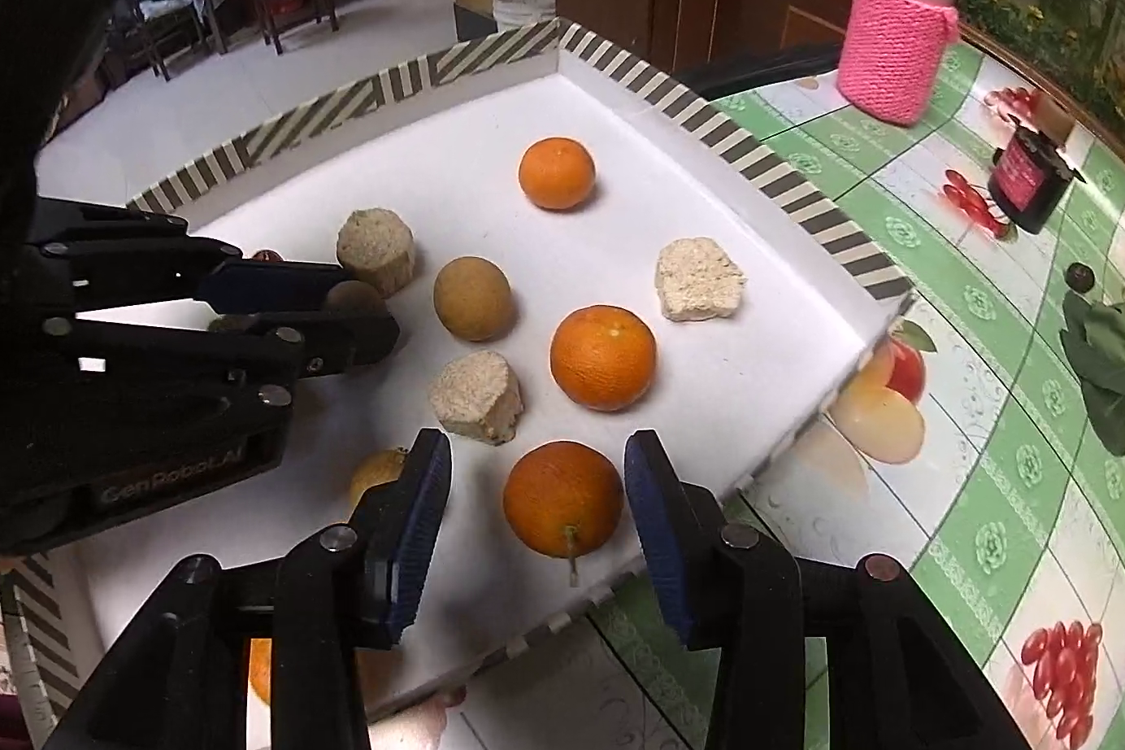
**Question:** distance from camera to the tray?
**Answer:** 232 mm.

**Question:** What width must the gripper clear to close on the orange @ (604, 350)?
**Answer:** 31 mm.

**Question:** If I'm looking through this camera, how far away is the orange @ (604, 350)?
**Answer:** 140 mm.

